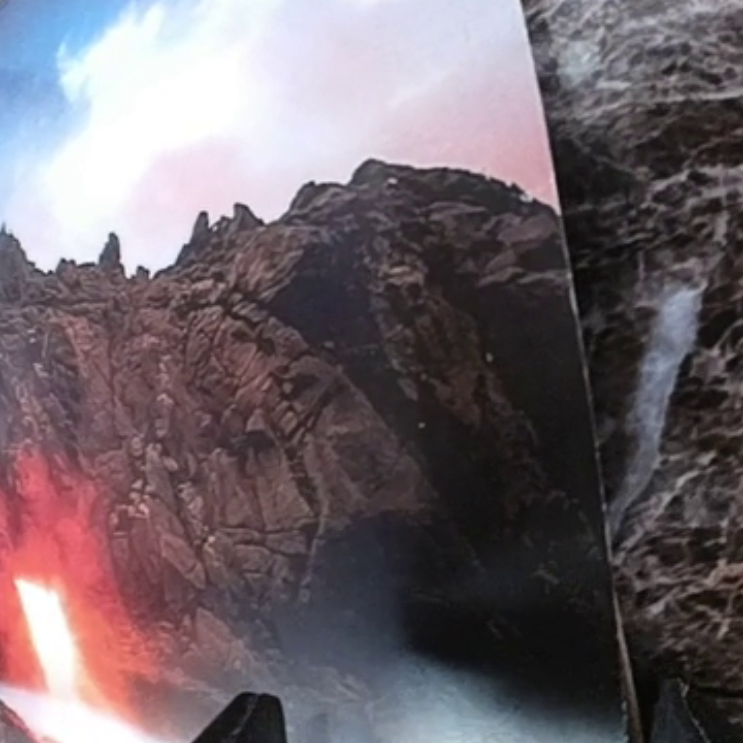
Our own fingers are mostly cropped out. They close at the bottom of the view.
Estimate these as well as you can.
**The orange glow at (44, 616): nearer than 83 millimetres to the end effector's fingertips?**
no

